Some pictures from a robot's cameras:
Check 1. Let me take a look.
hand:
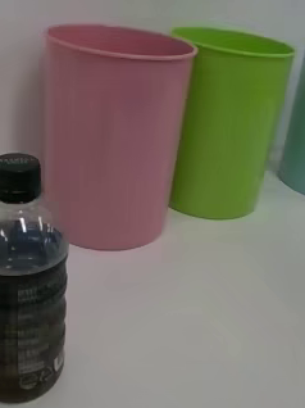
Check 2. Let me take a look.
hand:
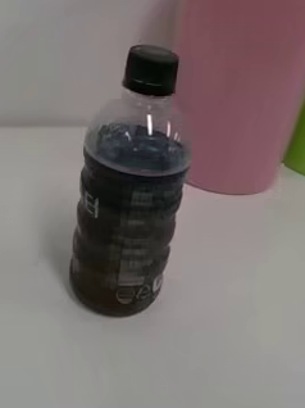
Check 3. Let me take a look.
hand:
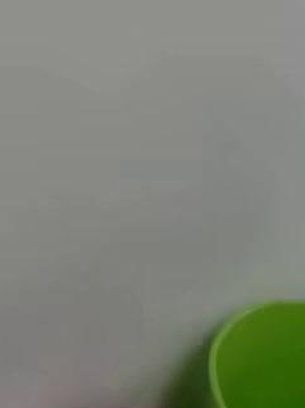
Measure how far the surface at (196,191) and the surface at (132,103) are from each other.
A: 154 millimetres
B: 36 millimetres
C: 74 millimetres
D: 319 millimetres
C
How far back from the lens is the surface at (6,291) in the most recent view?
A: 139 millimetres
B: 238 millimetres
B
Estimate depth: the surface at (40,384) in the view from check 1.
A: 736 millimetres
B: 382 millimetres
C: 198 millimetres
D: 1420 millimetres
B
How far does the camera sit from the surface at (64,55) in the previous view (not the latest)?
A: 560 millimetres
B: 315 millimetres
A
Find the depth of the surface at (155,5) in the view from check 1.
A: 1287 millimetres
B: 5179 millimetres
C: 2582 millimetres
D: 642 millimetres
D
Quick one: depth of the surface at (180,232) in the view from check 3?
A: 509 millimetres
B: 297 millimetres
B
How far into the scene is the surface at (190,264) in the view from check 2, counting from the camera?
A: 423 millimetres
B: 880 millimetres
A
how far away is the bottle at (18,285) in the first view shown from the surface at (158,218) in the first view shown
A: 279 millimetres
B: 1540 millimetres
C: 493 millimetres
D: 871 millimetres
A
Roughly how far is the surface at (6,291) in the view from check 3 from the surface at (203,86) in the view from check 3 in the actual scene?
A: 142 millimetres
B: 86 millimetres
A
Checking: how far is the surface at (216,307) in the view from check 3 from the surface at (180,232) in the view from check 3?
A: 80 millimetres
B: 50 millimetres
A
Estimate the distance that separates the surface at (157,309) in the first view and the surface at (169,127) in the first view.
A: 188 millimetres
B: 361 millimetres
A
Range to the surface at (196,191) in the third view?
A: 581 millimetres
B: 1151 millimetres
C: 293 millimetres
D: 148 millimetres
C
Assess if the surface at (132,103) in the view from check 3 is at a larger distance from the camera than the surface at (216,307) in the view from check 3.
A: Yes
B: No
B
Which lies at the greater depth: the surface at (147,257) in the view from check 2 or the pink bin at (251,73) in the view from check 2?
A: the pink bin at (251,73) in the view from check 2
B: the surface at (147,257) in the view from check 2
A
